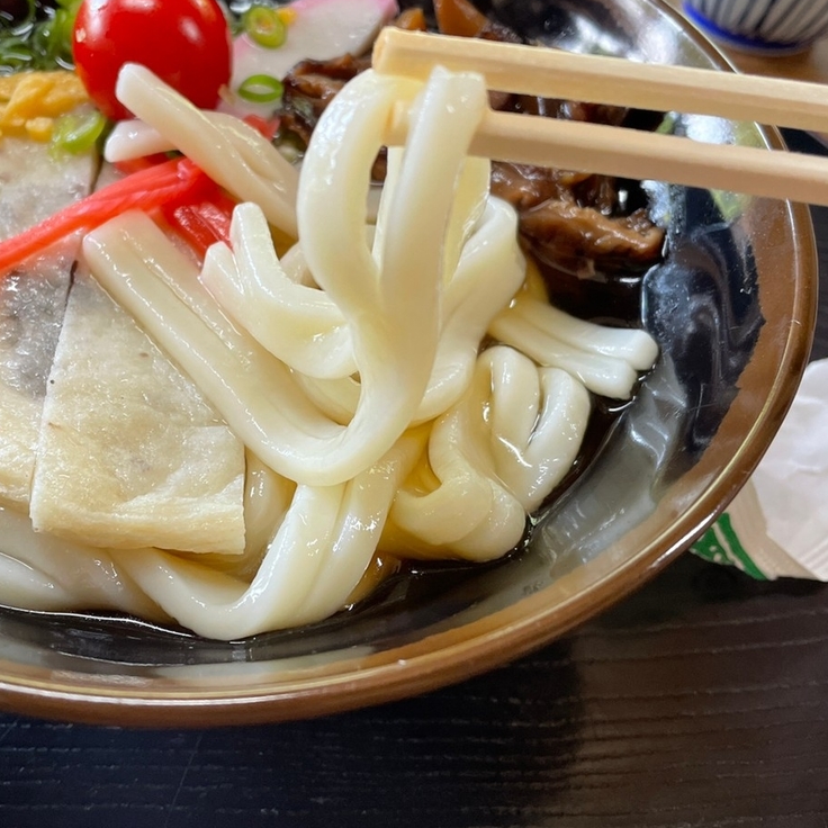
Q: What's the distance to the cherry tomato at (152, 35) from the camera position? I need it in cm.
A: 20.1
